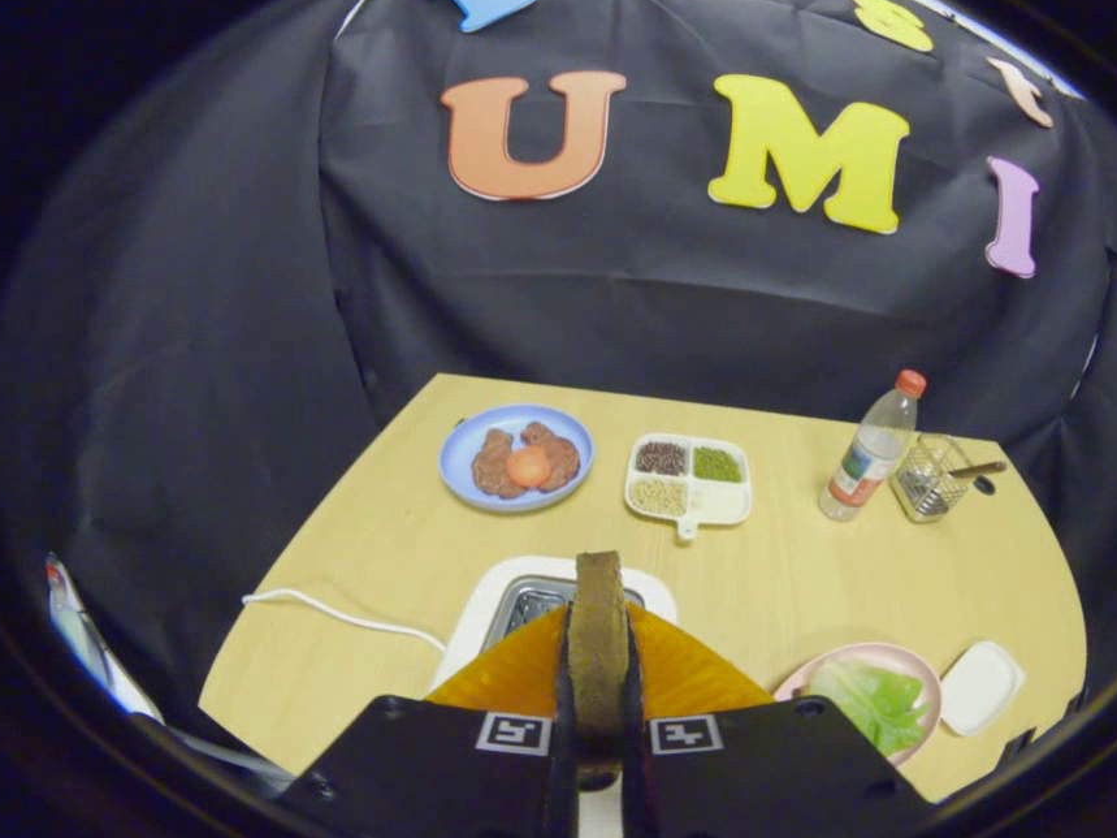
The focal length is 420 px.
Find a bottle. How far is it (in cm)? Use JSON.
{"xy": [871, 457], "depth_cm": 41.7}
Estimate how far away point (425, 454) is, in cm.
55.4
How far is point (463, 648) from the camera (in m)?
0.191
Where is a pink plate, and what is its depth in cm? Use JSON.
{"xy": [871, 652], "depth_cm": 28.3}
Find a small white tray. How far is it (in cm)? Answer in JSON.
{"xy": [715, 500], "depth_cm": 48.8}
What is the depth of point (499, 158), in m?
0.548
